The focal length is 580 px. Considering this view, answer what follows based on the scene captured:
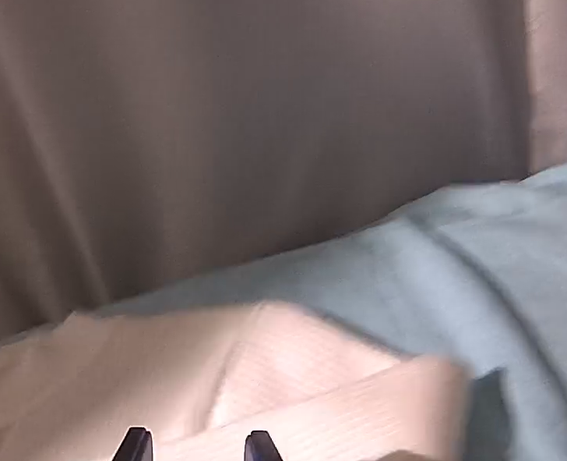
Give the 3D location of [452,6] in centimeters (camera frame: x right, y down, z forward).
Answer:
(11.6, -15.0, 35.9)

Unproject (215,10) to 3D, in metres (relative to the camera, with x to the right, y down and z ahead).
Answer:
(-0.039, -0.142, 0.355)

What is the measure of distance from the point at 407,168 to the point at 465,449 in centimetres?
26.5

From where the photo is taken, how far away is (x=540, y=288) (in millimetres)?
247

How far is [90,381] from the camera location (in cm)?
28.7

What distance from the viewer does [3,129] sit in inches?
14.93

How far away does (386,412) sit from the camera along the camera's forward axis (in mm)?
190

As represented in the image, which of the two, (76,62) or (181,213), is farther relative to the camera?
(181,213)

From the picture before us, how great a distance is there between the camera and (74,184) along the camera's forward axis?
408 mm

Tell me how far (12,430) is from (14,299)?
0.657ft

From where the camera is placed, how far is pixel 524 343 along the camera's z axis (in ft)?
0.720

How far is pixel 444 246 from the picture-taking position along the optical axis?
11.29 inches

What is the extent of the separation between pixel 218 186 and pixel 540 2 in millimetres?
270

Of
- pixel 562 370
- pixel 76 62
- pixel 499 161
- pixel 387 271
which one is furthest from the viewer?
pixel 499 161

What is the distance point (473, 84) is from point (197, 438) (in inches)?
11.94

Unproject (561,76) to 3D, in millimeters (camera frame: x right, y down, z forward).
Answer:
(203, -116, 379)

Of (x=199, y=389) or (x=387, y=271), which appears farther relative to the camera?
(x=387, y=271)

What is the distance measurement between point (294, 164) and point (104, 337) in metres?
0.186

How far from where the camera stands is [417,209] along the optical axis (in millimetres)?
339

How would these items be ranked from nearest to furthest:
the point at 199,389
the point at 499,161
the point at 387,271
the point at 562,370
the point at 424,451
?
the point at 424,451
the point at 562,370
the point at 199,389
the point at 387,271
the point at 499,161

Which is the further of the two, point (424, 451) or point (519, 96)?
point (519, 96)

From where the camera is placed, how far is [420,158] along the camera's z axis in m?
0.422

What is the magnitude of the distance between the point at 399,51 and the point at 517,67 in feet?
0.294
